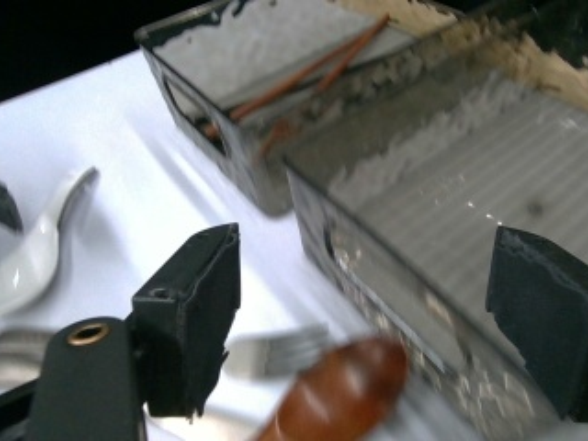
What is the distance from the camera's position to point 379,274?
0.165 metres

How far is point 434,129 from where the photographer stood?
25.7 cm

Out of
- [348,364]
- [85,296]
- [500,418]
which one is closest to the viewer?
[500,418]

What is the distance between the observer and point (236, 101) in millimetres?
356

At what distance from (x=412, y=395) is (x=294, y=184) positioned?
4.45 inches

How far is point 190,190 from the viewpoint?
293 mm

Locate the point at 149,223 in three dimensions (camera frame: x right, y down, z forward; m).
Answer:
(-0.097, 0.002, 0.279)

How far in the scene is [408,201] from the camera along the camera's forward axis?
0.255 m

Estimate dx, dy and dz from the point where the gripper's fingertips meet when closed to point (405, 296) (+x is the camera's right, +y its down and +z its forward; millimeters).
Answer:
(27, 24, 45)

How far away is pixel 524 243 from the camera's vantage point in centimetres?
8.3

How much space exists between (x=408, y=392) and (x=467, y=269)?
7.7 centimetres

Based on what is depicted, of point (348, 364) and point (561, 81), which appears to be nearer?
point (348, 364)

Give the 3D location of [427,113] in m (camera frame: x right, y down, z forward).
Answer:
(0.083, -0.066, 0.241)

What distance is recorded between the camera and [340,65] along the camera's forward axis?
1.163 feet

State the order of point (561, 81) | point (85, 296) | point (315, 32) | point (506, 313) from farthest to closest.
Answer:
point (315, 32)
point (561, 81)
point (85, 296)
point (506, 313)

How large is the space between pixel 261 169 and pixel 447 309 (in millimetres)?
136

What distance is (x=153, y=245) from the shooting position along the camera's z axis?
266 millimetres

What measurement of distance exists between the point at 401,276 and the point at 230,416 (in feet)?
0.355

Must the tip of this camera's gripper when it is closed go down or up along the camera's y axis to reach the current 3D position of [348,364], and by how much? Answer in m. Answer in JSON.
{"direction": "down", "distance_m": 0.058}

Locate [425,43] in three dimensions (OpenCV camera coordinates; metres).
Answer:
(0.083, -0.112, 0.245)

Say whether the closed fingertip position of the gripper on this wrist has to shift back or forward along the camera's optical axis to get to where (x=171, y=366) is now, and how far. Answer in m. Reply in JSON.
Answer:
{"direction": "back", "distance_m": 0.042}

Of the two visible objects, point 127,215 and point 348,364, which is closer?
point 348,364

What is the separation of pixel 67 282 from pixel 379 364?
0.197 m

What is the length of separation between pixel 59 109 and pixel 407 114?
1.080 feet

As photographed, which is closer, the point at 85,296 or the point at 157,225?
the point at 85,296

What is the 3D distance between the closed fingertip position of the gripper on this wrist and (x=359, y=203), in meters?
0.148

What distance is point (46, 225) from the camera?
0.894 ft
